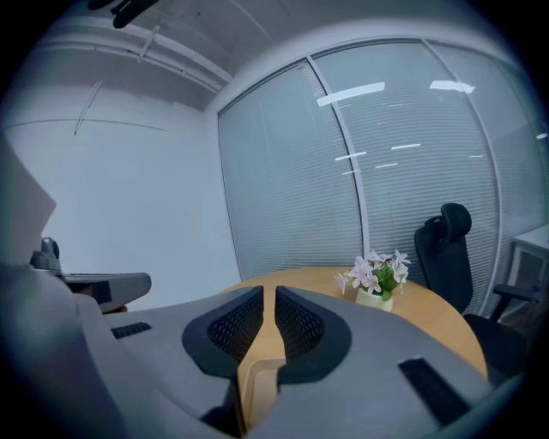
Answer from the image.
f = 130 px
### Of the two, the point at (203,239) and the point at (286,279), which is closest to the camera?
The nearer one is the point at (286,279).

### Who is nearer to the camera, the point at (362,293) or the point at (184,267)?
That would be the point at (362,293).

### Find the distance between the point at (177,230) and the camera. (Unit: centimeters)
Roughly 87.0 cm from the viewpoint.

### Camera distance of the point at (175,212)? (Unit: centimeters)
Approximately 87.9 cm.

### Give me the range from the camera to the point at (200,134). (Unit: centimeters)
It's roughly 112.5 cm from the lens.

